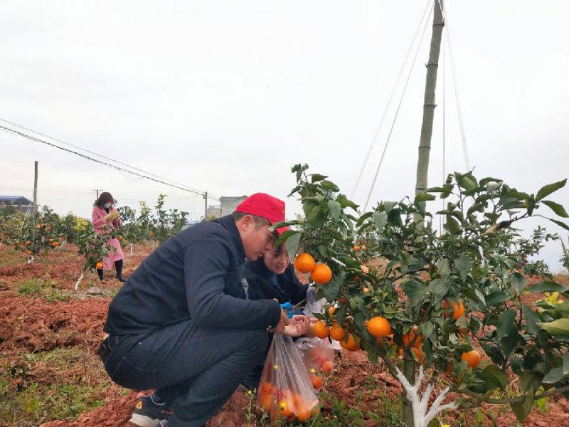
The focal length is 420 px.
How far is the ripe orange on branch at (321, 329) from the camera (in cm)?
186.2
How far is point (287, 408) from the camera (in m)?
1.944
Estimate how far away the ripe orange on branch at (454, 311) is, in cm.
152.4
